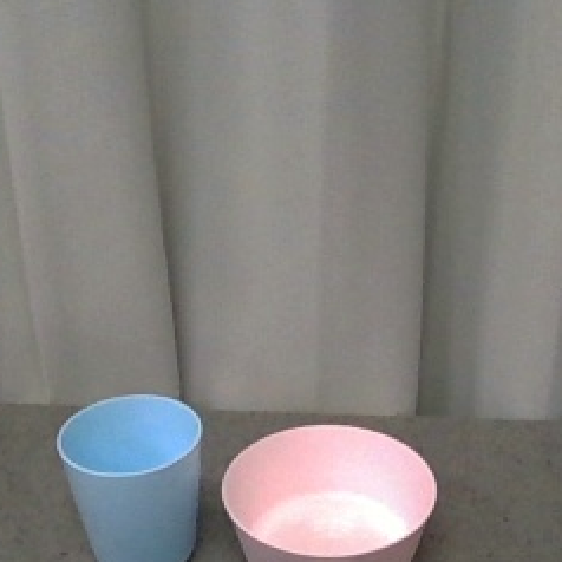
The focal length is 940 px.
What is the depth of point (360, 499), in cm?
57.8
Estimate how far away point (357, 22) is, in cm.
53.8
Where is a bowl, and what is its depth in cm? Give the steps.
Location: (329, 501)
Endpoints: (227, 513), (430, 513)
Apparent size = 430 − 227 = 203 px
Physical size ≈ 11.4 cm
Distance = focal length × physical size ÷ apparent size = 940 × 11.4 ÷ 203 = 52.8 cm
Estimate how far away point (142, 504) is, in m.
0.493
